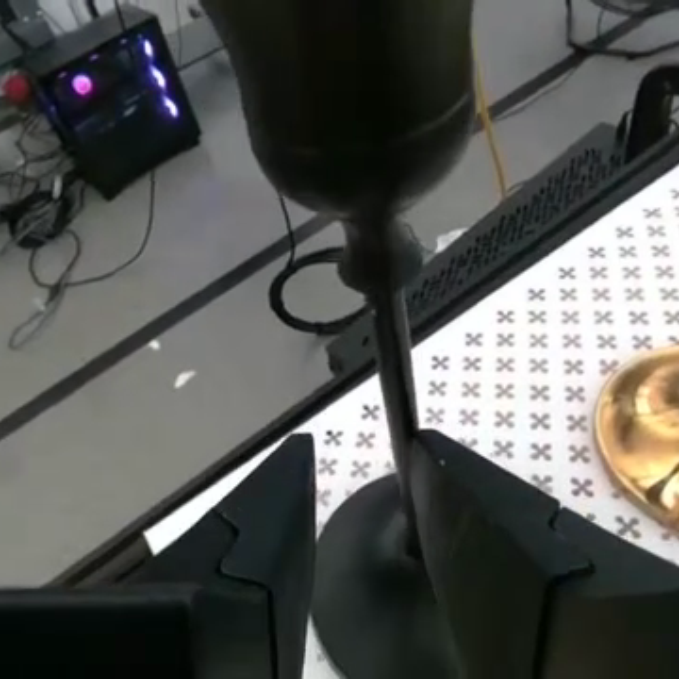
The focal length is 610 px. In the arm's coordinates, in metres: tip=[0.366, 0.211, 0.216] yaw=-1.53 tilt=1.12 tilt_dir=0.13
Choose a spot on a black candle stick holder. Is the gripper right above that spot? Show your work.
Black candle stick holder: pixel (357, 114)
Going straight down, the gripper lands at: (357, 452)
Error right in the picture ≈ 0.007 m
Error up in the picture ≈ -0.002 m
Picture right, in the arm's axes = (cos(yaw), sin(yaw)) = (cos(-1.53), sin(-1.53)) = (0.041, -0.999)
Picture up, in the arm's axes = (-sin(yaw), cos(yaw)) = (0.999, 0.041)
Move = error right × picture right + error up × picture up = 0.007 × (0.041, -0.999) + (-0.002) × (0.999, 0.041) = (-0.002, -0.007) m
Goal = tip + move = (0.366, 0.211) + (-0.002, -0.007) = (0.364, 0.204) m
Length of the move = √((-0.002)² + (-0.007)²) = 0.007 m
Lined up (within 0.02 m)? 0.007 < 0.02, so yes
